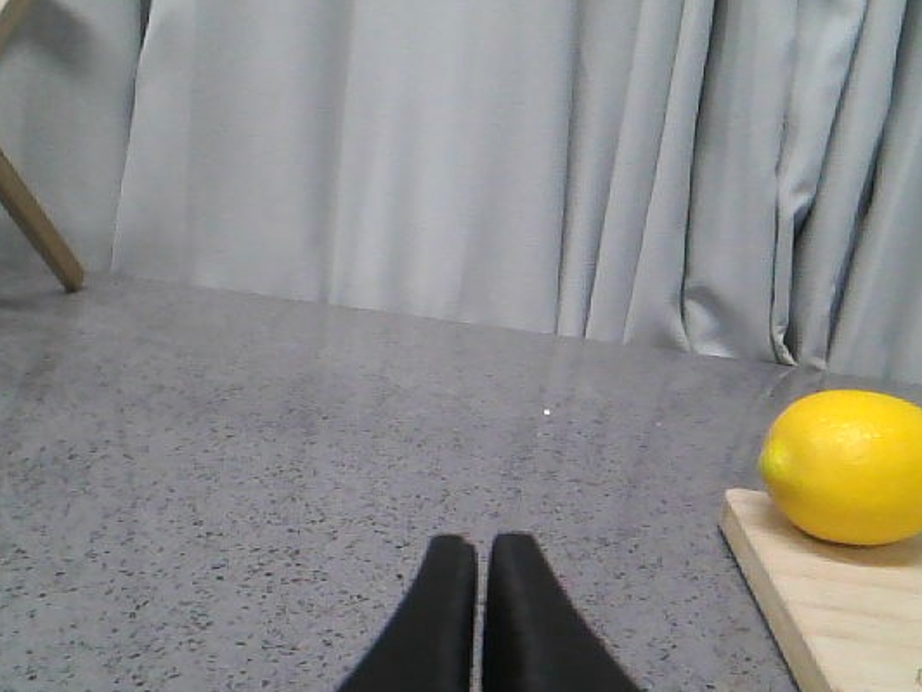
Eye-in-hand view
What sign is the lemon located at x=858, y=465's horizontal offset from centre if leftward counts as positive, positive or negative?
negative

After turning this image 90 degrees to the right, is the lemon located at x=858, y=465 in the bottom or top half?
bottom

